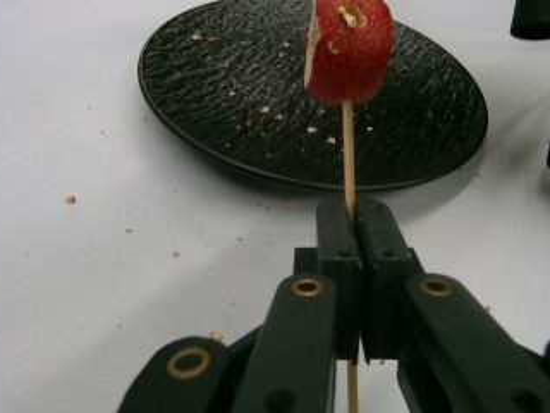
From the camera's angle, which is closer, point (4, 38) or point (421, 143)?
point (421, 143)

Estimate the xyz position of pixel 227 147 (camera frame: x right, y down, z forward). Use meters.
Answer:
(-0.021, -0.027, 0.175)

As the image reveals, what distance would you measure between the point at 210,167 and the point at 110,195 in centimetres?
4.8

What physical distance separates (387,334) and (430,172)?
11.7 cm

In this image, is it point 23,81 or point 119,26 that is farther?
point 119,26

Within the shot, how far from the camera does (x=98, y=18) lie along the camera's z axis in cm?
28.8

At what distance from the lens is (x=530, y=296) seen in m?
0.16

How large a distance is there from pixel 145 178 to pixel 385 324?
5.70 inches

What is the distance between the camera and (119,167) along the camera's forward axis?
19.0cm

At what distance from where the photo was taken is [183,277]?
0.15 meters

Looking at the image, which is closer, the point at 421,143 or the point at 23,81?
the point at 421,143

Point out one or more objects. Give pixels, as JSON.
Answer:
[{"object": "thin wooden skewer", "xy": [346, 145]}]

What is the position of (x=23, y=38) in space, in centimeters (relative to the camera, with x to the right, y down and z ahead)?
(-16.5, -11.0, 25.9)

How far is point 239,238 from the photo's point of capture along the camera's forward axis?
0.17m

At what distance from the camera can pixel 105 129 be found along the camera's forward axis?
0.679ft

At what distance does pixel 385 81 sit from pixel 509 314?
166 millimetres

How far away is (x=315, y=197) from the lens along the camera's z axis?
186mm

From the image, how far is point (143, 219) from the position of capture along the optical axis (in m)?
0.17
